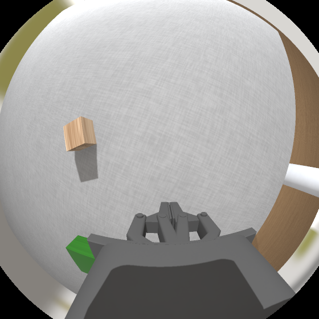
In terms of distance to the camera, between the spot at pixel <119, 201> and the block at <79, 134> the larger belongs to the spot at pixel <119, 201>.
Looking through the camera, the spot at pixel <184, 187> is about 11.0 centimeters away.
By my estimate, the spot at pixel <59, 125> is 11.3 centimeters from the camera.
